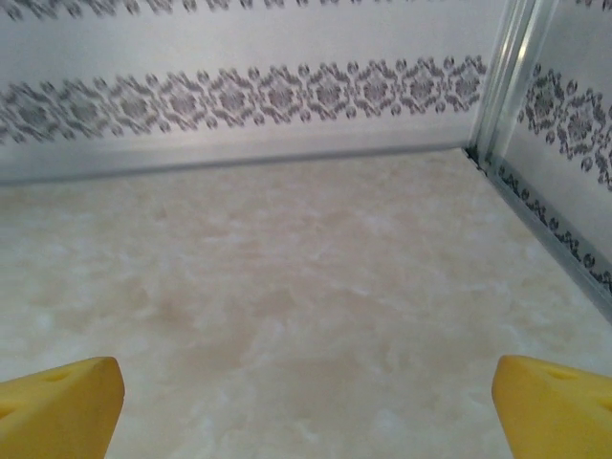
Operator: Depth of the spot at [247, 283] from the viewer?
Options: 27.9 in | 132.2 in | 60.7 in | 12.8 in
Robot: 12.8 in
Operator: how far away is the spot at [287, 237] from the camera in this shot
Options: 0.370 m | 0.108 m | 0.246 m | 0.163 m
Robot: 0.370 m
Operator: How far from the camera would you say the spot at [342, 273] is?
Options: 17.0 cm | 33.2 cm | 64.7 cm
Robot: 33.2 cm
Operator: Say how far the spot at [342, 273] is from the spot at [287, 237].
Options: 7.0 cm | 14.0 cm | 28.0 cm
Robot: 7.0 cm
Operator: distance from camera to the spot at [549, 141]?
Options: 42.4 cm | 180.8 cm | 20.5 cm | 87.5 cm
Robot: 42.4 cm
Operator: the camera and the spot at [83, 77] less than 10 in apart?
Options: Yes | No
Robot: No
